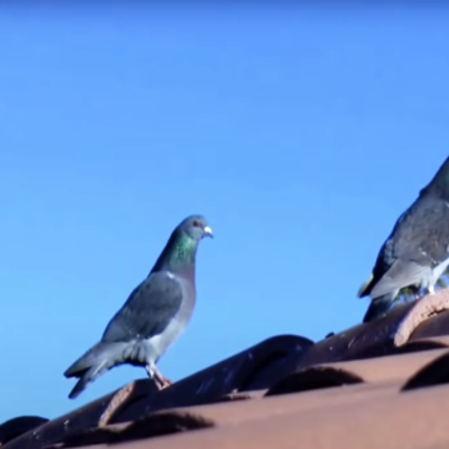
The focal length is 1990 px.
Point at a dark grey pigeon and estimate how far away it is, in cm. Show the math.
Location: (149, 312)
Edge pixels: (73, 398), (209, 227)
Size in pixels = sqrt((209 - 73)^2 + (398 - 227)^2) = 218 px
Actual size ≈ 30.0 cm
Depth = focal length * actual size / size in pixels = 1990 * 30.0 / 218 = 273.9 cm
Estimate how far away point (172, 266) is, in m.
2.82
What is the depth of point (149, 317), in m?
2.72
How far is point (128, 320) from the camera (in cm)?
273.4
